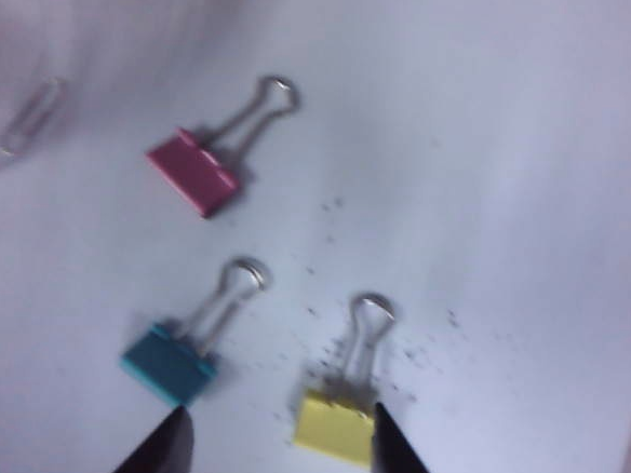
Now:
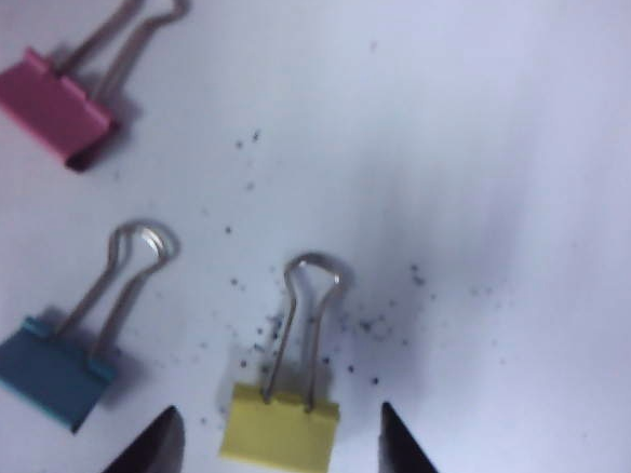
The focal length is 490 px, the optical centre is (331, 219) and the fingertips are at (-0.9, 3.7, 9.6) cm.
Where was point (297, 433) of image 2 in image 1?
[352, 432]
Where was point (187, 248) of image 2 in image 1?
[278, 282]
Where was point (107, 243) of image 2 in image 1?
[219, 272]
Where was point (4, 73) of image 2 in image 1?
[162, 145]
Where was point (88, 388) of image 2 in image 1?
[196, 382]
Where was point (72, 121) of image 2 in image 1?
[207, 182]
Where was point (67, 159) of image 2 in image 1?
[202, 210]
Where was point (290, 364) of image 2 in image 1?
[350, 378]
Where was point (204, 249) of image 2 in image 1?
[291, 284]
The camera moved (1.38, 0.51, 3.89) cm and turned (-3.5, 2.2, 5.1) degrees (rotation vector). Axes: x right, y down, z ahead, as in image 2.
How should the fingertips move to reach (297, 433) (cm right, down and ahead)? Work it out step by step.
Same point in image 1: (352, 432)
Lens distortion: small
Without the rotation = (352, 432) rotated by (3.5, -2.2, -5.1) degrees = (350, 395)
Disparity in x = 350 - 297 = 53 px
Pixels from centre = 350 - 331 = 19 px
Depth = (focal length * move right - pixels from centre * move ahead) / disparity = (490 * 1.38 - 19 * 3.89) / 53 = (676.2 - 73.91) / 53 = 602.29 / 53 = 11.4 cm
Right of the camera = (x - centre x) * depth / focal length = (297 - 331) * 11.4 / 490 = -0.8 cm
Down from the camera = (y - centre y) * depth / focal length = (433 - 219) * 11.4 / 490 = 5.0 cm
From the fingertips = (right, down, depth) - fingertips = (-0.8, 5.0, 11.4) - (-0.9, 3.7, 9.6) = (0.1, 1.3, 1.8) cm
Is that point where the fingertips would close? no
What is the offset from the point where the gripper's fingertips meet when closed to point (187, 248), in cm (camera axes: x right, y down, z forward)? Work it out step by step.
Same point in image 1: (278, 282)
Lens distortion: small
Without the rotation = (278, 282) rotated by (3.5, -2.2, -5.1) degrees = (264, 257)
Disparity in x = 264 - 187 = 77 px
Pixels from centre = 264 - 331 = -67 px
Depth = (focal length * move right - pixels from centre * move ahead) / disparity = (490 * 1.38 - (-67) * 3.89) / 77 = (676.2 - (-260.63)) / 77 = 936.83 / 77 = 12.2 cm
Right of the camera = (x - centre x) * depth / focal length = (187 - 331) * 12.2 / 490 = -3.6 cm
Down from the camera = (y - centre y) * depth / focal length = (248 - 219) * 12.2 / 490 = 0.7 cm
From the fingertips = (right, down, depth) - fingertips = (-3.6, 0.7, 12.2) - (-0.9, 3.7, 9.6) = (-2.7, -3.0, 2.6) cm
Is that point where the fingertips would close? no
